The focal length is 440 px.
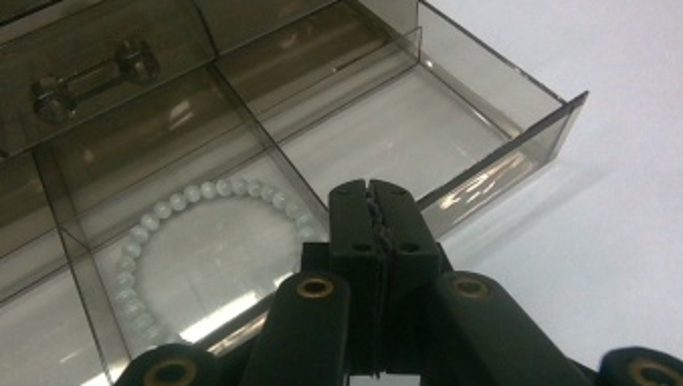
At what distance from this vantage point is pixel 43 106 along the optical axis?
0.398 feet

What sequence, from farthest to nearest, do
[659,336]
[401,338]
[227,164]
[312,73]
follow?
[312,73] > [227,164] > [659,336] > [401,338]

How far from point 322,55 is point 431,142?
0.214ft

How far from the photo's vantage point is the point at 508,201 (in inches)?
5.64

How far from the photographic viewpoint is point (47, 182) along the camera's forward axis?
159 millimetres

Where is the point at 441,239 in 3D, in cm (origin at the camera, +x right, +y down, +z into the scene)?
(3.0, 1.4, 13.4)

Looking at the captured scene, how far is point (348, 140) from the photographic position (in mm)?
164

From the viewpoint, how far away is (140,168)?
16.4 centimetres

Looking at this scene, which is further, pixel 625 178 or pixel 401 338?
pixel 625 178

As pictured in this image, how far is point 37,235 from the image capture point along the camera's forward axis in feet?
0.496

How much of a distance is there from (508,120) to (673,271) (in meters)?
0.069

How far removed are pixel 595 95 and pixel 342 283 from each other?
14.0 centimetres

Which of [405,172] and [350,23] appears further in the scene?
[350,23]

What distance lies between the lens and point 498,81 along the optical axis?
0.158m

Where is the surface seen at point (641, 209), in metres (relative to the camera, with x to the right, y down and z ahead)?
(0.092, 0.005, 0.137)

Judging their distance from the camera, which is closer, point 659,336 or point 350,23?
point 659,336

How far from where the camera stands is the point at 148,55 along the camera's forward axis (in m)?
0.130

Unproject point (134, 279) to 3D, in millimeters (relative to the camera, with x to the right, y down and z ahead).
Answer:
(-68, 28, 139)

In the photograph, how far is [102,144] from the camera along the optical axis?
0.566ft

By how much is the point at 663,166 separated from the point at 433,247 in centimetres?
11.1

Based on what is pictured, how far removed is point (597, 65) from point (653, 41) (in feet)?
0.087

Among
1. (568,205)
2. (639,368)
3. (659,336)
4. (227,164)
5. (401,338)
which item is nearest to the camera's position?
(639,368)

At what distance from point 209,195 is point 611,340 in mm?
131
